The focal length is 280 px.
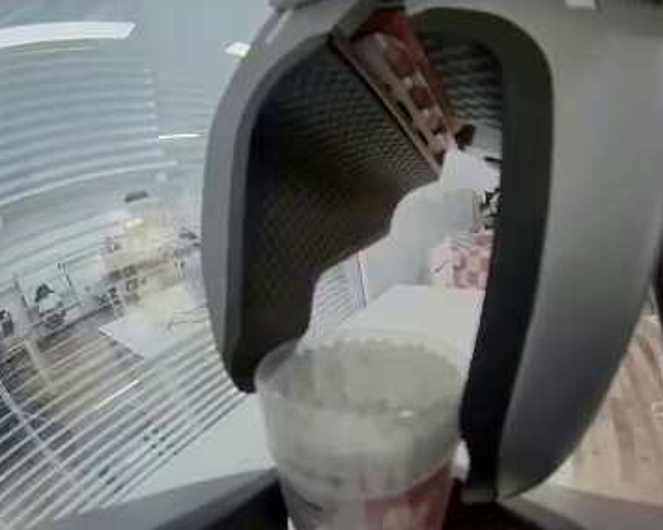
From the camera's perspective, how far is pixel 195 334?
1.650 ft

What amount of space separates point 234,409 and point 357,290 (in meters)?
0.561

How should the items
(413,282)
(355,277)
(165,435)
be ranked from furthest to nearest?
(413,282)
(355,277)
(165,435)

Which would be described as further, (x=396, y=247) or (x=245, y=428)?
(x=396, y=247)

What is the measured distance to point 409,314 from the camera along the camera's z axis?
0.816 meters

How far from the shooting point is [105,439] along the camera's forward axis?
0.342 metres

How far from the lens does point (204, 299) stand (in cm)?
52.6

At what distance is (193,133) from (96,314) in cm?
36.6

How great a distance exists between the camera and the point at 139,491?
0.319 m

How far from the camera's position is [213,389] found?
51.4 centimetres

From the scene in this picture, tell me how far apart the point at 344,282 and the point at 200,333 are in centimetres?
48.9

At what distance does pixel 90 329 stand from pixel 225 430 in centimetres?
29.2

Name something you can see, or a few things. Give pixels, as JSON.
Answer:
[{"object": "red label", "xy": [409, 514]}]

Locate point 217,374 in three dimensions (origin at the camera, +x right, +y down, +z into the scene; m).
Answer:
(-0.238, 0.214, 0.526)

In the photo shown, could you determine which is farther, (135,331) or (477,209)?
(477,209)

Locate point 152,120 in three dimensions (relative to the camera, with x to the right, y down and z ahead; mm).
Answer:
(-312, -268, 452)

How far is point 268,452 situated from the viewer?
38.4 cm

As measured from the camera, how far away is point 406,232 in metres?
1.268
